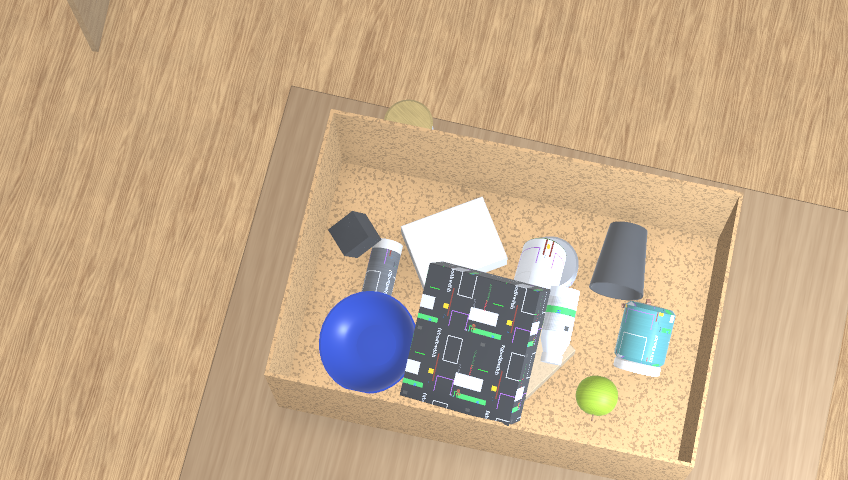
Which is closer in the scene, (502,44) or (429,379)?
(429,379)

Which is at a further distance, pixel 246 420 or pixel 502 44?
pixel 502 44

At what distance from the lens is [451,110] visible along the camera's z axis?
3.861 metres

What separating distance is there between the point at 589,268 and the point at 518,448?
322 mm

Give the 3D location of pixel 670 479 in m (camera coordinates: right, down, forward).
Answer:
(0.350, 0.340, 2.591)

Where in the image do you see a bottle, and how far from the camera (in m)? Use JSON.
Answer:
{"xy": [558, 323], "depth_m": 2.594}

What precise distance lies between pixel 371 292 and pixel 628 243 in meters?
0.389

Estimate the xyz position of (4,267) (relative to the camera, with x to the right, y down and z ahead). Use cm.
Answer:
(-86.8, 5.7, 377.7)

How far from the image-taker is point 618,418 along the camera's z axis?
271.0 cm

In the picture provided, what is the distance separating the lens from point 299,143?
2.845 m

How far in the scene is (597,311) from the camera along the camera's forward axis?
275.8 centimetres

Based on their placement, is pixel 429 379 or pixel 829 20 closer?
pixel 429 379

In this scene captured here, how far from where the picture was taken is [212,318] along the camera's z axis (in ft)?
12.267

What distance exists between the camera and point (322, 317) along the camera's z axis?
9.060 feet

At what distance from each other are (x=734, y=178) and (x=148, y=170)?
1226 millimetres

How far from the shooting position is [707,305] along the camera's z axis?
8.957ft

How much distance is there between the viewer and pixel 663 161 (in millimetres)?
3821

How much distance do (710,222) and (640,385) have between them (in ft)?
0.867

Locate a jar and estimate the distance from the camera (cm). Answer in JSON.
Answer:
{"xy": [643, 338], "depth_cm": 265.9}
